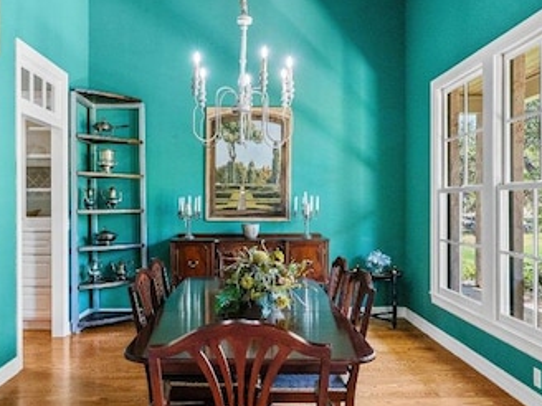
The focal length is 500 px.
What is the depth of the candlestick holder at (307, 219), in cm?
548.6
